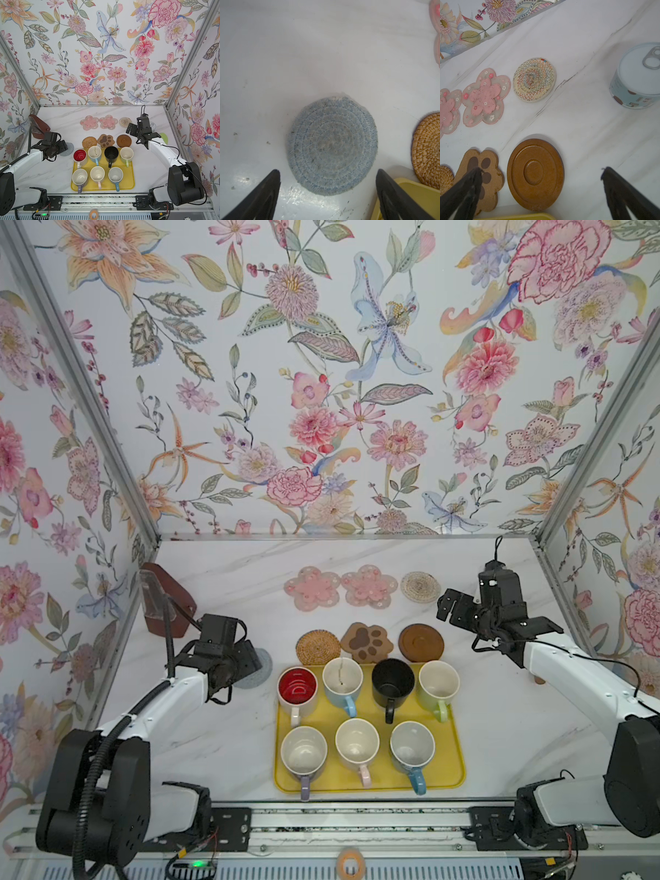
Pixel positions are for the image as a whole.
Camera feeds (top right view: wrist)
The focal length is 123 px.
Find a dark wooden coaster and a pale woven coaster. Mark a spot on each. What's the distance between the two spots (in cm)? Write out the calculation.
Dark wooden coaster: pixel (535, 174), depth ~ 22.4 cm
Pale woven coaster: pixel (534, 79), depth ~ 28.1 cm
Offset in the image plane ~ 17.1 cm
Depth offset = 28.1 - 22.4 = 5.7 cm
Straight-line distance = sqrt(offset in the image plane**2 + depth offset**2) = sqrt(17.1**2 + 5.7**2) = 18.0 cm
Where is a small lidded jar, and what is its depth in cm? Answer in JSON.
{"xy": [649, 76], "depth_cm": 16.0}
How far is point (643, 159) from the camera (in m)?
0.185
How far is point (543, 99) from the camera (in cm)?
26.6
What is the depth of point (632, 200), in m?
0.065
